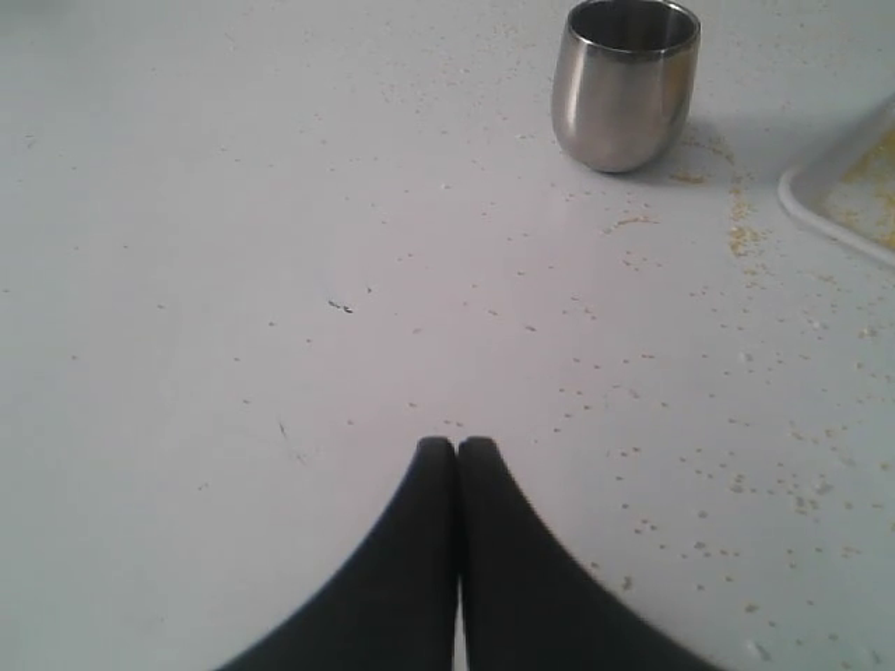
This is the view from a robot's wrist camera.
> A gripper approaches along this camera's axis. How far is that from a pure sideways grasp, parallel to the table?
around 48 degrees
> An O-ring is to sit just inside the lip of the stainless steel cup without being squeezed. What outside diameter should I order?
around 60 mm
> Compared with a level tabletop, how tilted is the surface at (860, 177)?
around 1 degree
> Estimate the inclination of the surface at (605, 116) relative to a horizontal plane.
around 89 degrees
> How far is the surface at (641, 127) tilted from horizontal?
around 87 degrees
